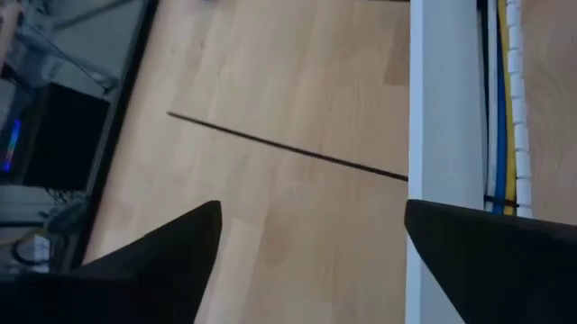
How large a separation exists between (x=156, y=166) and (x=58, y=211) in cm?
20.5

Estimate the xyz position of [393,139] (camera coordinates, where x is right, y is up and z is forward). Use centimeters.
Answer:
(7.7, 1.9, 21.9)

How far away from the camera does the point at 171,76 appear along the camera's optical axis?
1.379 ft

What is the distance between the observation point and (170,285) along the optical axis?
0.067 meters

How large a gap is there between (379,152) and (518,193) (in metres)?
0.091

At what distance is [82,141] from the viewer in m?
1.721

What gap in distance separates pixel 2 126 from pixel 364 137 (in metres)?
2.657

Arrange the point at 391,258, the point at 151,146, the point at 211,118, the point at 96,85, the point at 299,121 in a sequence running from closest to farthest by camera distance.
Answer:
the point at 391,258 → the point at 299,121 → the point at 211,118 → the point at 151,146 → the point at 96,85

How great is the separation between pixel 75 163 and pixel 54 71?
0.921m

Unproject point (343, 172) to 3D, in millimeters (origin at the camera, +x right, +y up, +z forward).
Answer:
(43, -6, 244)

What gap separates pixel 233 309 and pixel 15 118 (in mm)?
2375

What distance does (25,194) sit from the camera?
201.4 centimetres

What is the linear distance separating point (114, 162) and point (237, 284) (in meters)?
0.324

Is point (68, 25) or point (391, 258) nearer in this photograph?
point (391, 258)

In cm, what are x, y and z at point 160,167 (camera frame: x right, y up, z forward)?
(-17.3, -0.4, 38.7)

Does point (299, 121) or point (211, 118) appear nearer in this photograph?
point (299, 121)

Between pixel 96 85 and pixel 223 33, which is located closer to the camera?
pixel 223 33

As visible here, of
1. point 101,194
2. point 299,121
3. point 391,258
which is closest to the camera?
point 391,258

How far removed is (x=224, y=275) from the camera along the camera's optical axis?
11.62 inches

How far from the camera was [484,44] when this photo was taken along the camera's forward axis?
18.9 centimetres

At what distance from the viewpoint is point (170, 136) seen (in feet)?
1.267

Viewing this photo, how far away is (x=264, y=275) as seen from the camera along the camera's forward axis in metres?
0.268

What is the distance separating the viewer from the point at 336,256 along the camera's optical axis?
23.3cm
